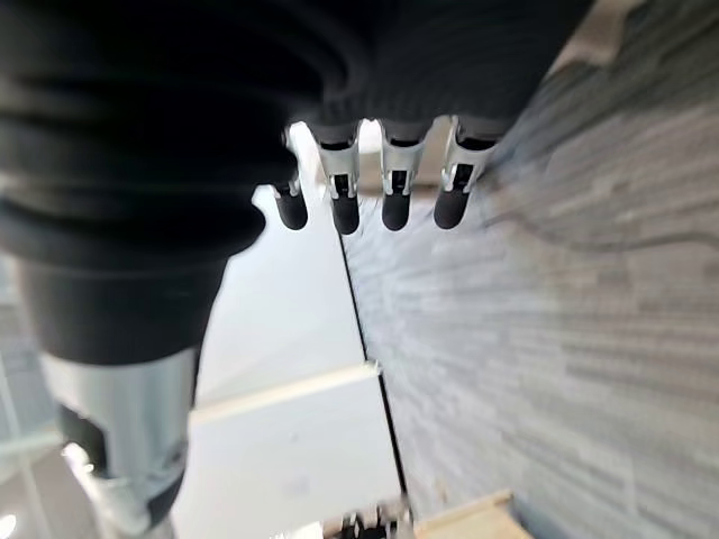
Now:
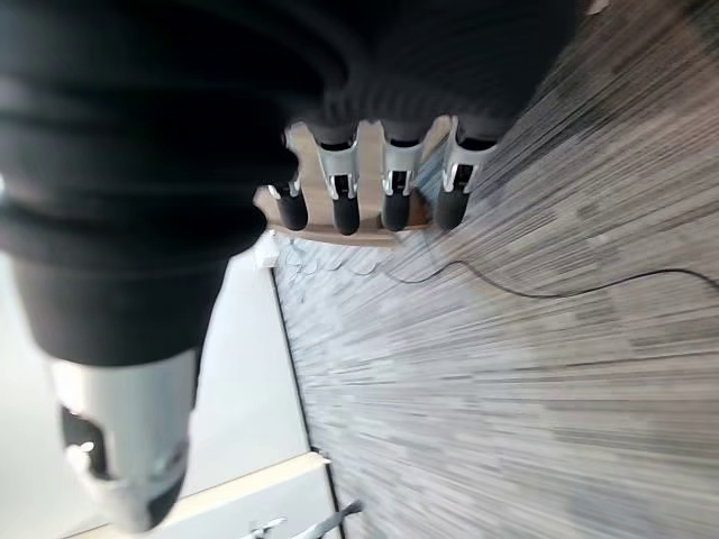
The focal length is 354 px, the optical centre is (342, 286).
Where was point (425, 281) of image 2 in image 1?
[473, 231]
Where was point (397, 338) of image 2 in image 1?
[445, 278]
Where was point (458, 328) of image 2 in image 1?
[499, 275]
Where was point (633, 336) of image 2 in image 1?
[641, 298]
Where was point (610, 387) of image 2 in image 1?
[616, 337]
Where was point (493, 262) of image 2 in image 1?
[536, 221]
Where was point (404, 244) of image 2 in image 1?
hidden
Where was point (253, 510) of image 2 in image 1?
[318, 403]
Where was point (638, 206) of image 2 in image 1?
[663, 189]
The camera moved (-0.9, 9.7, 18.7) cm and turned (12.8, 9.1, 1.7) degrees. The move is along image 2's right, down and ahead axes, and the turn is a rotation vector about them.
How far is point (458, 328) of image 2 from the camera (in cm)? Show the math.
Same point in image 1: (499, 275)
Lens distortion: small
Corrected for the turn = (499, 275) rotated by (-12.8, -9.1, -1.7) degrees = (438, 350)
Shift in y = 350 - 328 = 22 px
Pixels from centre = 350 - 286 = 64 px
Depth = (focal length * move down - pixels from centre * move ahead) / shift = (354 * 9.7 - 64 * 18.7) / 22 = (3433.8 - 1196.8) / 22 = 2237 / 22 = 101.7 cm
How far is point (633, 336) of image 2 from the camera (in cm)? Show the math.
Same point in image 1: (641, 298)
Lens distortion: small
Corrected for the turn = (641, 298) rotated by (-12.8, -9.1, -1.7) degrees = (563, 366)
Shift in x = 563 - 633 = -70 px
Pixels from centre = 563 - 342 = 221 px
Depth = (focal length * move right - pixels from centre * move ahead) / shift = (354 * (-0.9) - 221 * 18.7) / (-70) = (-318.6 - 4132.7) / (-70) = -4451.3 / (-70) = 63.6 cm
